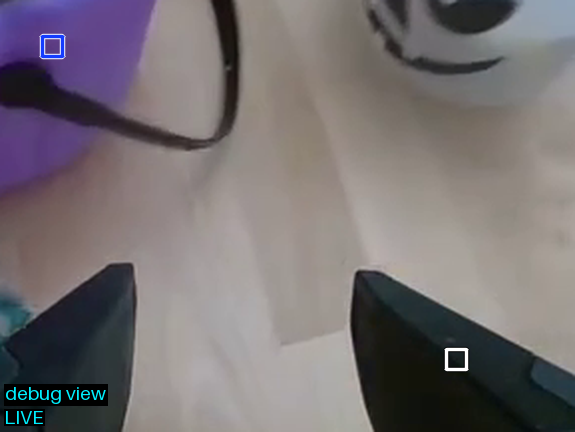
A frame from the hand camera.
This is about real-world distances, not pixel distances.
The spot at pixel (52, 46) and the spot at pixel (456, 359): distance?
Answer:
11.7 centimetres
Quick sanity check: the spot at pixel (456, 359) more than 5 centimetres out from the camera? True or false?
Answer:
True
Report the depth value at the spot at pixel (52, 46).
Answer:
14.7 centimetres
